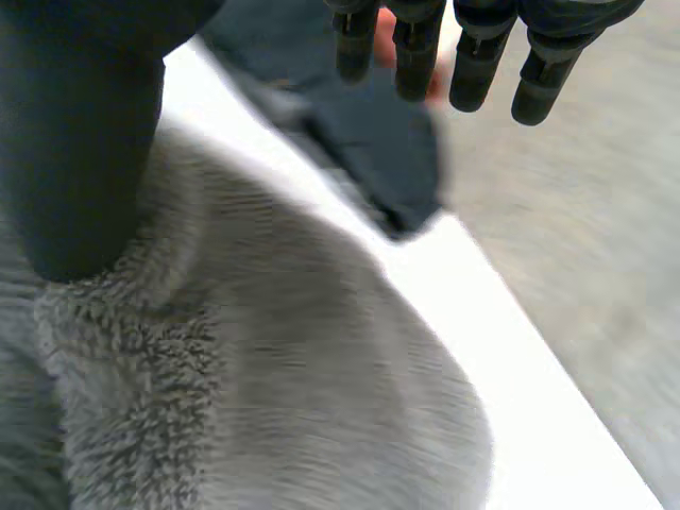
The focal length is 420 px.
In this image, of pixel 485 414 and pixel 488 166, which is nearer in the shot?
pixel 485 414

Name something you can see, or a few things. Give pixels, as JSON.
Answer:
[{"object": "fleece", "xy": [299, 372]}]

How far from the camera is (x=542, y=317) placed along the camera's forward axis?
647mm

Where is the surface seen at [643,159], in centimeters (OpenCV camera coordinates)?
(44.4, -13.3, 59.9)

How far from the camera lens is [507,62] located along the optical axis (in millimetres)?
788

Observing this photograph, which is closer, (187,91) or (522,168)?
(187,91)

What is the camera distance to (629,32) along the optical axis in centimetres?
65.0

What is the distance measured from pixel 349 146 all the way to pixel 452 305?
202 millimetres

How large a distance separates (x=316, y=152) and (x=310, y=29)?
17.3 cm

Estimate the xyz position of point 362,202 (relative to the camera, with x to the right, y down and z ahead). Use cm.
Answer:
(2.8, -5.2, 44.5)

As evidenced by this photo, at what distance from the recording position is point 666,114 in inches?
23.29

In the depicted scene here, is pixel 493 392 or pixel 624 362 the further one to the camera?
pixel 624 362

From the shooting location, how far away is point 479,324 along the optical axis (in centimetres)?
46.4

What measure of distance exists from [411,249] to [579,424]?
0.285 metres

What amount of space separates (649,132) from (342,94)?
46.6 centimetres

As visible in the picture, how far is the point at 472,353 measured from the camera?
394 millimetres

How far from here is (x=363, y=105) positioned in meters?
0.476

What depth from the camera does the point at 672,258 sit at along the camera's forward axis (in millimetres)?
552
